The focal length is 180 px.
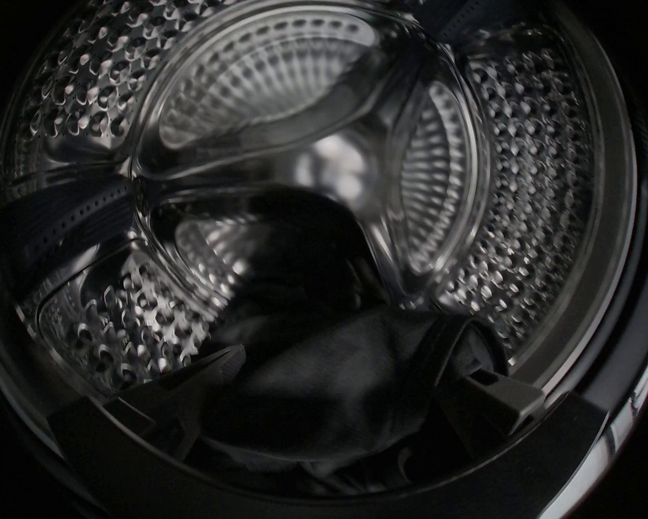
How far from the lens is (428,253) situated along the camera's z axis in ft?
0.875

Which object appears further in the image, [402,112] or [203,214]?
[203,214]

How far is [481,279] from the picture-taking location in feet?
0.662

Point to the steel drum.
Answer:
(534,170)

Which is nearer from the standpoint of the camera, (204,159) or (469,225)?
(204,159)

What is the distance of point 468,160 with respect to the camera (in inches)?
8.18

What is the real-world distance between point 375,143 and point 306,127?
0.240 ft

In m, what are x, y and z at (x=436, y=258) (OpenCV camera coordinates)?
(0.193, 0.002, 0.269)

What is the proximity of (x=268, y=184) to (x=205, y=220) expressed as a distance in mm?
100

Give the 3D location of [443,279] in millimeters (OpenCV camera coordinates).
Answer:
(205, 36, 264)

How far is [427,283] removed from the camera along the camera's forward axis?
27.8 cm

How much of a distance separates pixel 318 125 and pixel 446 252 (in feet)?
0.891

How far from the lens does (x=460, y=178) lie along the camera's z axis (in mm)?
222

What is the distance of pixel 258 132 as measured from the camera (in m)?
0.140

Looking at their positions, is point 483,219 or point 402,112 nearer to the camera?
point 402,112

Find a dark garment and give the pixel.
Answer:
[336,398]

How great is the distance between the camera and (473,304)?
0.202 m

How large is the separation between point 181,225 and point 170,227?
0.015 meters

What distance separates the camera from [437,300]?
26.2 centimetres
